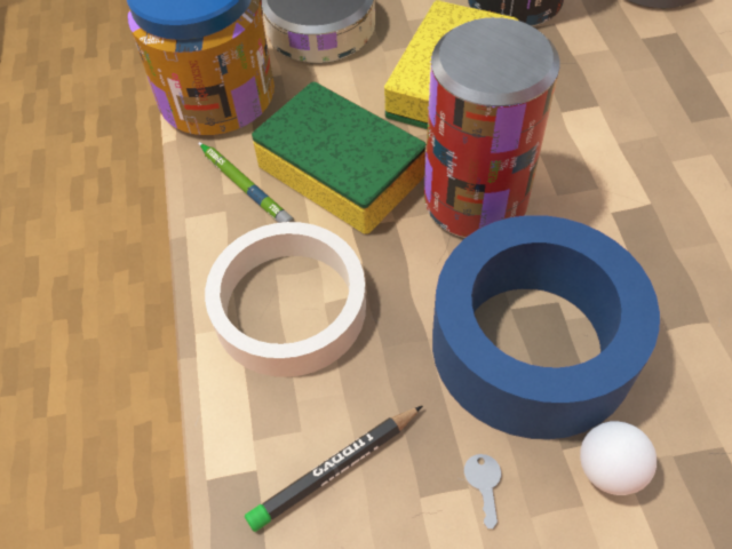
Prompt: Let me know the depth of the can near (486, 121).
Response: About 397 mm.

Prompt: Let me know the depth of the pencil near (327, 470).
Response: About 397 mm.

Prompt: Let me know the depth of the sponge near (340, 156).
Response: About 485 mm.

Prompt: Let me know the depth of the point at (249, 268).
Response: About 477 mm.

Prompt: Let me know the depth of the point at (256, 61).
Response: About 512 mm.

Prompt: Let me know the depth of the point at (128, 512).
Response: About 1233 mm.

Prompt: If I drew a straight line from the sponge near (340, 156) to the pencil near (327, 470), how long would it be?
Response: About 197 mm.

Prompt: What's the depth to the point at (669, 408)?
Response: About 421 mm.

